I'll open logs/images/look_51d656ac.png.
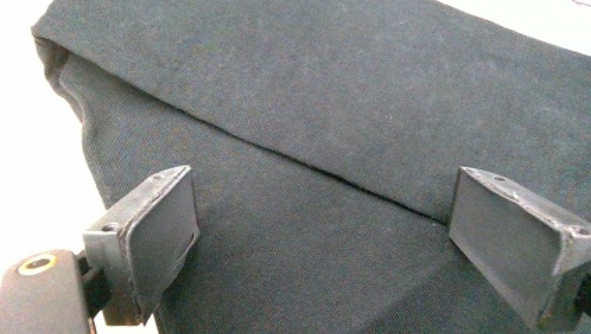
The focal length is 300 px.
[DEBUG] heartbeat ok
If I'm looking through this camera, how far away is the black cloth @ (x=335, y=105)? 110 mm
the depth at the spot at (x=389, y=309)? 82 mm
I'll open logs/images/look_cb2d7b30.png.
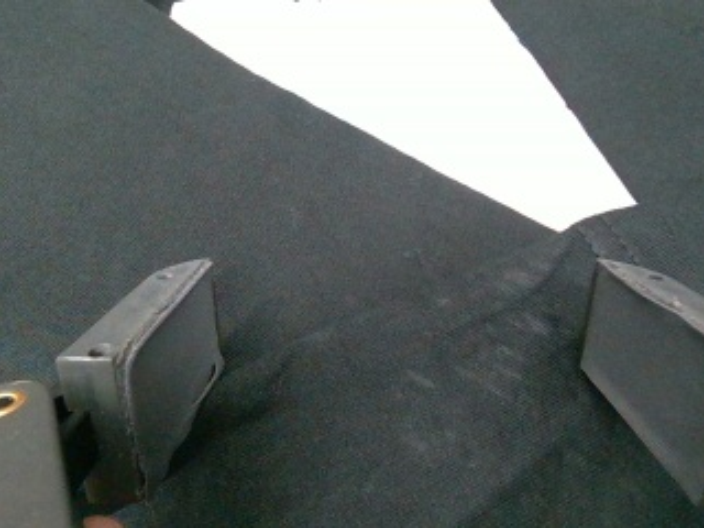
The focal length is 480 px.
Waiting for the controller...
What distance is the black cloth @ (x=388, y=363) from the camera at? 91 mm
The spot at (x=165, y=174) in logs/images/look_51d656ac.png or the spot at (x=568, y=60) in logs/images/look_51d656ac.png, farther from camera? The spot at (x=568, y=60) in logs/images/look_51d656ac.png
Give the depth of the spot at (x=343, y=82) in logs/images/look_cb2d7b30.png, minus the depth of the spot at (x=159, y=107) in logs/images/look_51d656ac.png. 36 mm
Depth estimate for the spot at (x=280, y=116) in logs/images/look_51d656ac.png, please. 107 mm
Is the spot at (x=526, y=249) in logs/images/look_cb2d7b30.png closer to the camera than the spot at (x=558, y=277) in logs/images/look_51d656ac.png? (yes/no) No
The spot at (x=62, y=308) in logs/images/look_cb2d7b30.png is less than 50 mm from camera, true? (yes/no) No
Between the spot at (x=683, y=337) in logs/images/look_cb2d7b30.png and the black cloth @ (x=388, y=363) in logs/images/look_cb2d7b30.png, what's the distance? 48 mm
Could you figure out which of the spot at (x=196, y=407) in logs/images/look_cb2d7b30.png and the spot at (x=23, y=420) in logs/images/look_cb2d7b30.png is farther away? The spot at (x=196, y=407) in logs/images/look_cb2d7b30.png
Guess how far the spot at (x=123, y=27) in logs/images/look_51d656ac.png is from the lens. 118 mm
